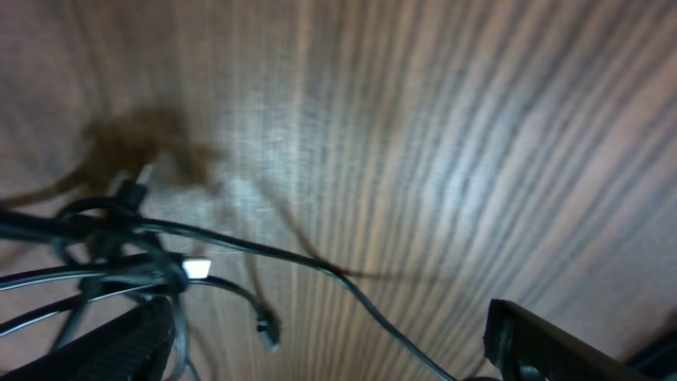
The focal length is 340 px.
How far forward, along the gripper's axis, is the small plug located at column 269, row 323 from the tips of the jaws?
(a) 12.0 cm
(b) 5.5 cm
b
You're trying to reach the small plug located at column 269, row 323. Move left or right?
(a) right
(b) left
b
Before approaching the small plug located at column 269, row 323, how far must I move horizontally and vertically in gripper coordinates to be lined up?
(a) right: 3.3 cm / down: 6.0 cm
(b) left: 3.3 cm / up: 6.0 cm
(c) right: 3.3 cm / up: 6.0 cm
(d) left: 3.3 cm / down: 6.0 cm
d
